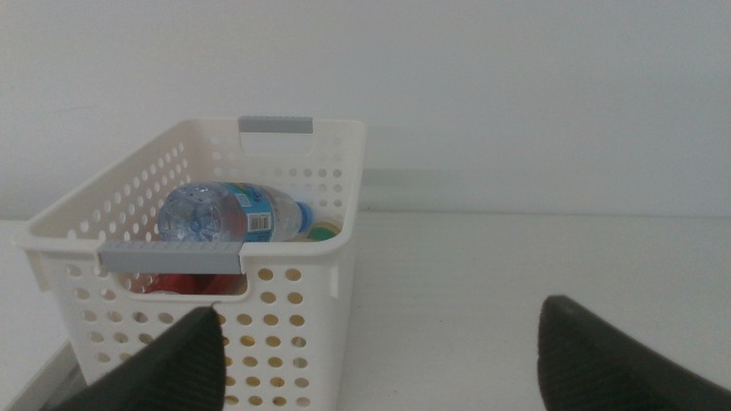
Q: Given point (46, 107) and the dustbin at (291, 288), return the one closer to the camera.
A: the dustbin at (291, 288)
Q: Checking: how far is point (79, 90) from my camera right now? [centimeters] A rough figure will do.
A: 60 cm
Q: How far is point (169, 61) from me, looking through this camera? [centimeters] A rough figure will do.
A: 58 cm
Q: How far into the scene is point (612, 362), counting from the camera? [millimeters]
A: 87 mm
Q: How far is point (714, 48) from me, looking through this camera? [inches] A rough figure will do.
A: 22 in
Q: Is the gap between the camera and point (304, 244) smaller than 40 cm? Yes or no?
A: yes
